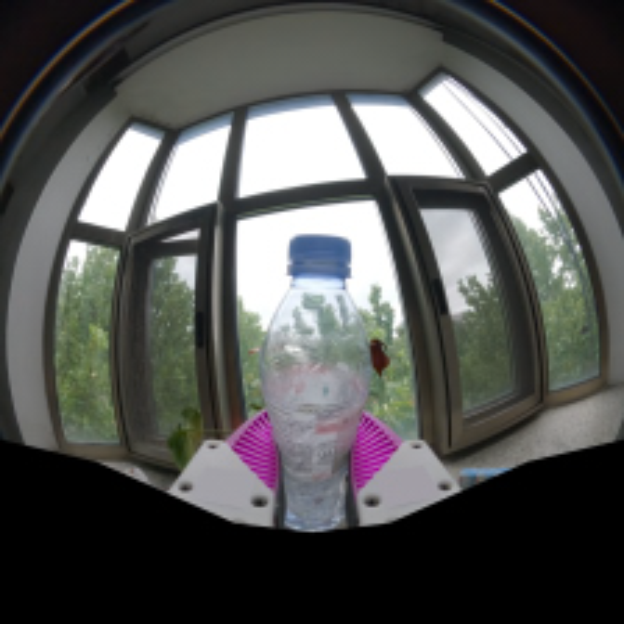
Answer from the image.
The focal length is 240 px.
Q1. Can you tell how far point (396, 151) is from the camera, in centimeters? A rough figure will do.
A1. 105

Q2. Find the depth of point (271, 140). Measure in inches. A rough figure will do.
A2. 46

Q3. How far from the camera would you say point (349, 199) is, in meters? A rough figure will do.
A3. 0.98

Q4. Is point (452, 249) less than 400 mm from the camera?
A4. No

